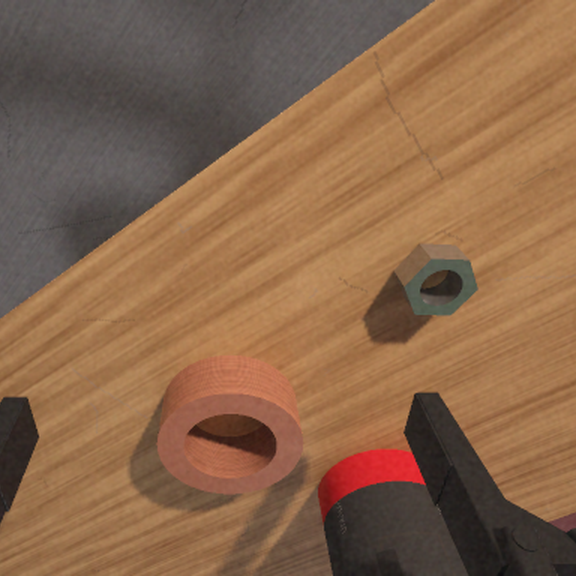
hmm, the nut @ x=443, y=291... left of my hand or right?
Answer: My answer: right.
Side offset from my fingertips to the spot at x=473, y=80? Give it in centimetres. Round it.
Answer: Something like 6 cm to the right.
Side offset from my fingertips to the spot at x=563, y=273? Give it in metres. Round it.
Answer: Best guess: 0.11 m to the right.
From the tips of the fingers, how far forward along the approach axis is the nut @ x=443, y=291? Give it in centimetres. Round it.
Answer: 3 cm ahead.
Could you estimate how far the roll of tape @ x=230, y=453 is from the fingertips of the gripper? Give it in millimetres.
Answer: That's about 53 mm.
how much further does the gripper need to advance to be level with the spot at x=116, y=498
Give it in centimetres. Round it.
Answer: 3 cm in the pointing direction.
